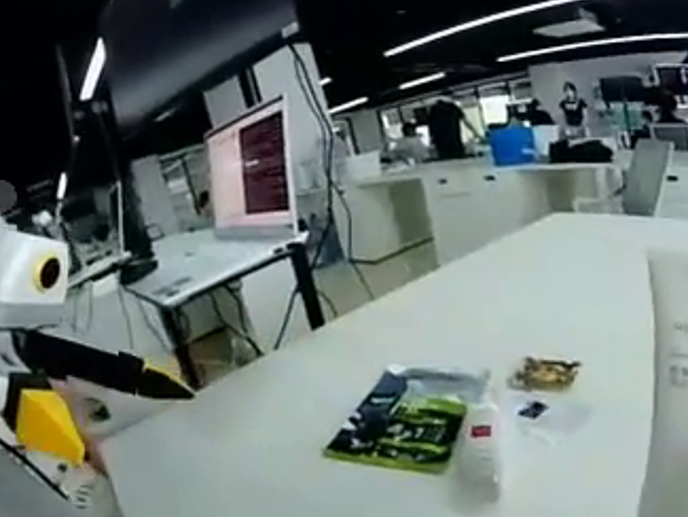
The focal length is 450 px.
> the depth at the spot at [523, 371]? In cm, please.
42.3
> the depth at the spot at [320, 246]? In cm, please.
425.2
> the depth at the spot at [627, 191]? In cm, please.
189.7
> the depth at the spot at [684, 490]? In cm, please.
13.1
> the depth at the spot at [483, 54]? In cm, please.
531.1
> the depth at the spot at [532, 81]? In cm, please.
542.3
